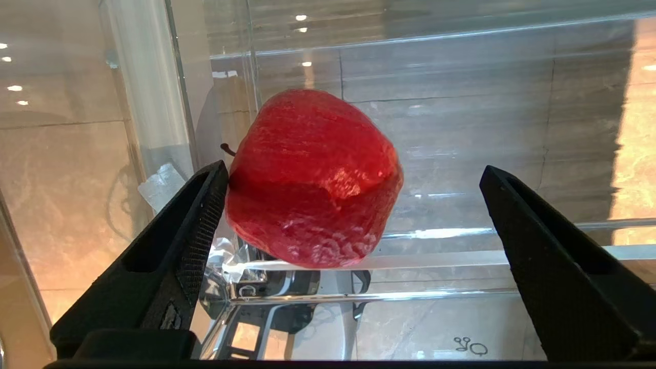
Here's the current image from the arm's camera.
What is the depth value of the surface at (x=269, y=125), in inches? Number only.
4.9
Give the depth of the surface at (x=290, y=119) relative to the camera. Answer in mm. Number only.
123
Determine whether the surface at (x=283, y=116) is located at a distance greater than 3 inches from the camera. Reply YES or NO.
YES
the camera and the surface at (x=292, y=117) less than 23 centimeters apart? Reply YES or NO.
YES
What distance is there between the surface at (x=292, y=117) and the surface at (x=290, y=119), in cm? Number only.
0.1
